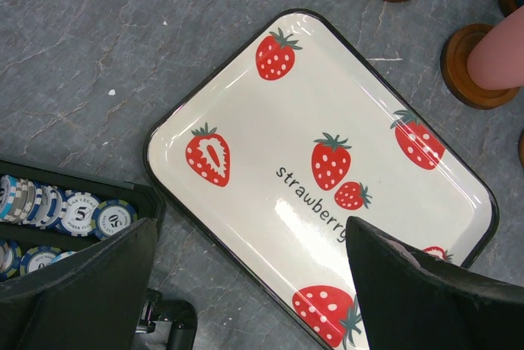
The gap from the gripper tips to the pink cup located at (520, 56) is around fifteen inches.
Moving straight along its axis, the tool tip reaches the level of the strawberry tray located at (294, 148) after seven inches.
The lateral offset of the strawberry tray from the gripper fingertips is two inches to the right.
